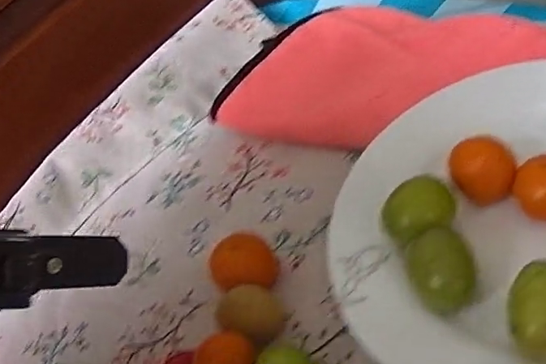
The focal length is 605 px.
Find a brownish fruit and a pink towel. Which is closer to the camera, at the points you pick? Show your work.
Brownish fruit: pixel (252, 311), depth ≈ 25.9 cm
Pink towel: pixel (417, 72), depth ≈ 33.2 cm
Compare the depths: 25.9 < 33.2
Closer: brownish fruit
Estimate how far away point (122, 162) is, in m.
0.423
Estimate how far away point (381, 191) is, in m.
0.290
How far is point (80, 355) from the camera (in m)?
0.310
